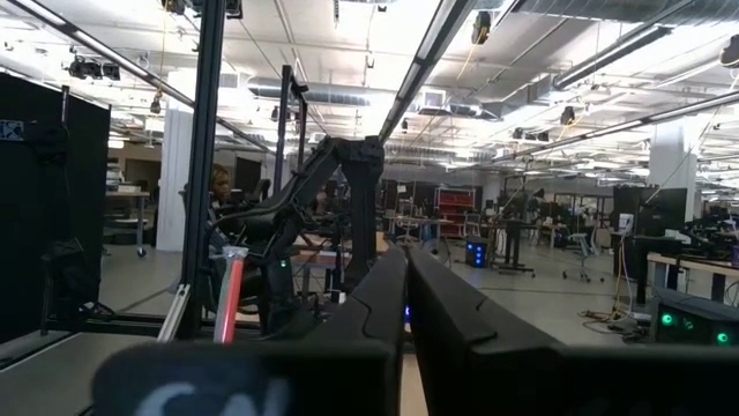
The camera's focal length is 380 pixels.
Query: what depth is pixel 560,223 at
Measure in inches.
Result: 189.6 inches
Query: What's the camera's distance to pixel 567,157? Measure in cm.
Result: 481.8 centimeters
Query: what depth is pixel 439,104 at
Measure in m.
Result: 4.770 meters
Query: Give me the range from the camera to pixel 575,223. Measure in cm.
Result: 479.8 centimeters
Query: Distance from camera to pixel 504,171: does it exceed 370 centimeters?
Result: yes
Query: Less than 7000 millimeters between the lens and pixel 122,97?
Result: yes
